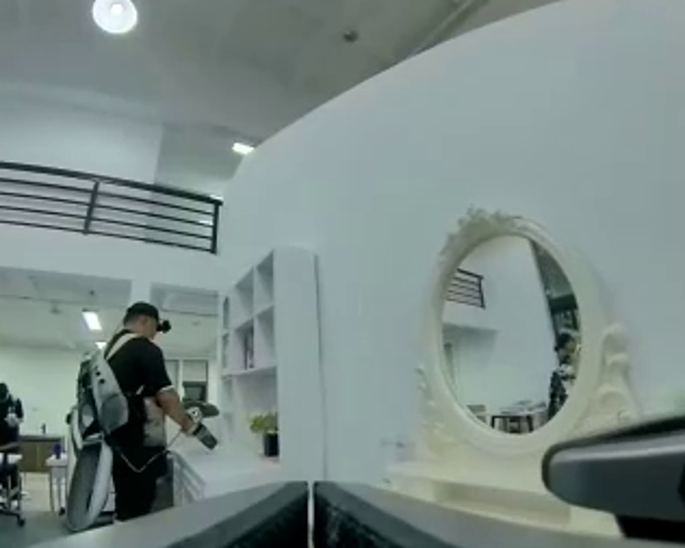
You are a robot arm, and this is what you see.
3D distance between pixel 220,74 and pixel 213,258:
2.84 m
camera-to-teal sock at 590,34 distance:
Not in frame
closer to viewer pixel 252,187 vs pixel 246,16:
Pixel 252,187
